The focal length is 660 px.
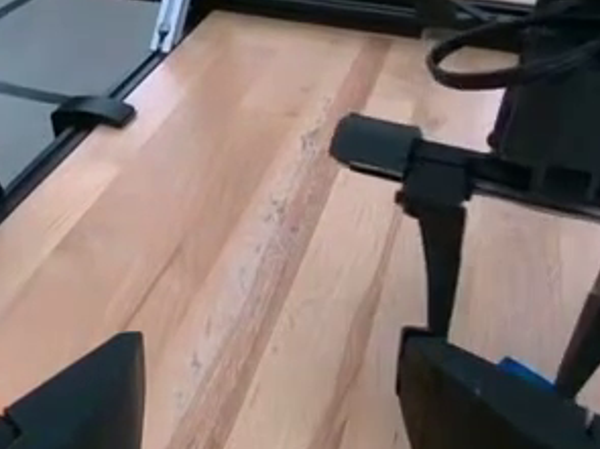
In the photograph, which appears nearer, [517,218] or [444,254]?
[444,254]

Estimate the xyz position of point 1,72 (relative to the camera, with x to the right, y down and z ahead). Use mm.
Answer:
(-1053, -539, 2206)

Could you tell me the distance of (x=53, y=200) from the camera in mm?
406

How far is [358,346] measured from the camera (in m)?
0.336

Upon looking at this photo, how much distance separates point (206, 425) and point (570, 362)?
0.154 m

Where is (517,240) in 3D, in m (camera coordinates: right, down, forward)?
(0.128, 0.010, 0.415)

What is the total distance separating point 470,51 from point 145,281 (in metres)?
0.399

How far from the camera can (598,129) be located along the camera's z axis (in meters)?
0.233

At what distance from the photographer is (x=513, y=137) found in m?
0.249

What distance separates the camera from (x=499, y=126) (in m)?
0.267

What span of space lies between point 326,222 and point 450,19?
305mm

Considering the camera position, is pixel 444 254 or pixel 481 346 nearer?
pixel 444 254

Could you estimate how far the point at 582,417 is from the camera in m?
0.077

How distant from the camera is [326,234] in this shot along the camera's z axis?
40.3cm

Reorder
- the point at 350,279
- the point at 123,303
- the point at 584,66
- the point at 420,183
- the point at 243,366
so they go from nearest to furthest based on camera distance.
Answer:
the point at 584,66, the point at 420,183, the point at 243,366, the point at 123,303, the point at 350,279

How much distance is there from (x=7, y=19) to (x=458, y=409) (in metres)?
2.881

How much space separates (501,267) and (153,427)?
21.9 cm

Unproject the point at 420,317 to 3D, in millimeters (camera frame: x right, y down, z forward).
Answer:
(61, 50, 355)

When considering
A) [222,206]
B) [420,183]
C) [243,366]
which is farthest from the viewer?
[222,206]

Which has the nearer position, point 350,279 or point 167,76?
point 350,279

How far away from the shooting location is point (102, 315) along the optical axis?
334 millimetres

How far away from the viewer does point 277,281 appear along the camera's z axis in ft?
1.205

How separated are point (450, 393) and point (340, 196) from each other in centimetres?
35.0
